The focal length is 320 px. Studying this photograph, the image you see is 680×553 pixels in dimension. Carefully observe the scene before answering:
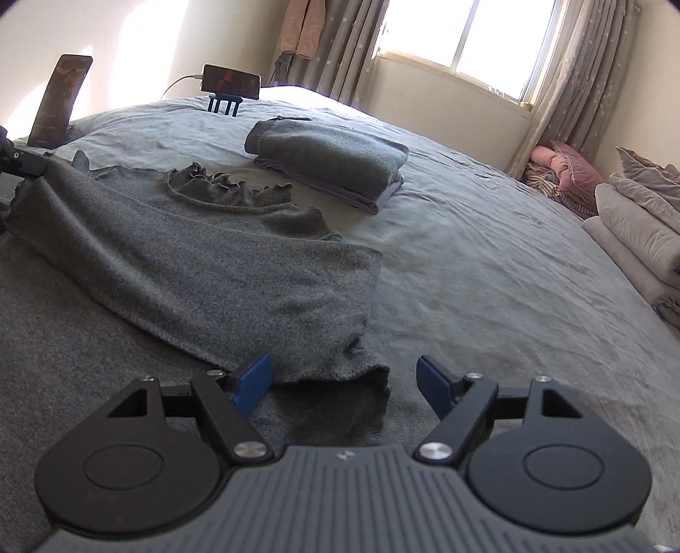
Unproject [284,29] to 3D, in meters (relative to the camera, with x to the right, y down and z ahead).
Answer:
(-0.399, -1.739, 1.638)

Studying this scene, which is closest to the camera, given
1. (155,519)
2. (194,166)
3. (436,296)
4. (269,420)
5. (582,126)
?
(155,519)

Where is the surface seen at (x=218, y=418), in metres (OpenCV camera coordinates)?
(-0.030, 0.033, 0.067)

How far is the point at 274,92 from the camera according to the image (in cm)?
107.8

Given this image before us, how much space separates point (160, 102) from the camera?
0.578m

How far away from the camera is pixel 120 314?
149 mm

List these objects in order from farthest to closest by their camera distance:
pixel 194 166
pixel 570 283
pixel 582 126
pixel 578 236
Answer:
1. pixel 582 126
2. pixel 578 236
3. pixel 570 283
4. pixel 194 166

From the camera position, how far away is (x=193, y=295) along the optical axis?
0.572 ft

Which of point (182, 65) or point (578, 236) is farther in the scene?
point (182, 65)

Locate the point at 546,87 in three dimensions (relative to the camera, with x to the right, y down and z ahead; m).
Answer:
(1.563, -1.498, 1.704)

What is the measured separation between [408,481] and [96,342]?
0.545 feet

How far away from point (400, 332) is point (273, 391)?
0.102 meters

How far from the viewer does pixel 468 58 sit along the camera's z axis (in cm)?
188.7

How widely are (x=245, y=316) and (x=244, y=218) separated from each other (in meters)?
0.136

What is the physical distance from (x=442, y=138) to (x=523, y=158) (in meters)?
0.645

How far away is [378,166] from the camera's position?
0.354 m

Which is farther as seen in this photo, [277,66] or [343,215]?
[277,66]

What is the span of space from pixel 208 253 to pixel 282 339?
0.264 ft

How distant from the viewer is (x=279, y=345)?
150 millimetres

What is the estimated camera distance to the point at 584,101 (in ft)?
5.153

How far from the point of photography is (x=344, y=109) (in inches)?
47.53

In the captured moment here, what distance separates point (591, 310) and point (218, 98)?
87.0 centimetres

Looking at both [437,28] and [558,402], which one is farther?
[437,28]
